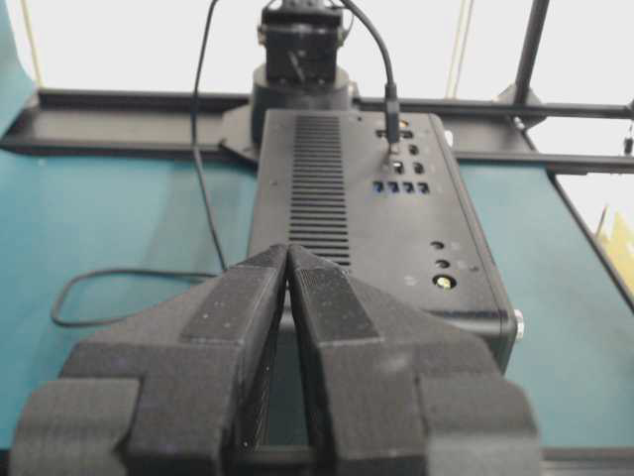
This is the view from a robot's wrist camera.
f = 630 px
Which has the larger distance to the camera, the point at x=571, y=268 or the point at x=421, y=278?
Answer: The point at x=571, y=268
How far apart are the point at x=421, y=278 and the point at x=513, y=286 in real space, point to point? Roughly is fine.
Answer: 36 centimetres
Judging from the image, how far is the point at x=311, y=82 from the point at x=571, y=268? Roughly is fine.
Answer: 37 centimetres
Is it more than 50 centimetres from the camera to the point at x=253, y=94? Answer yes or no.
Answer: Yes
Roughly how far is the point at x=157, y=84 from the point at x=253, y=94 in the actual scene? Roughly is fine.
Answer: 94 centimetres
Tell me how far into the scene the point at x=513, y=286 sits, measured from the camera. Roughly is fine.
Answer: 61 centimetres
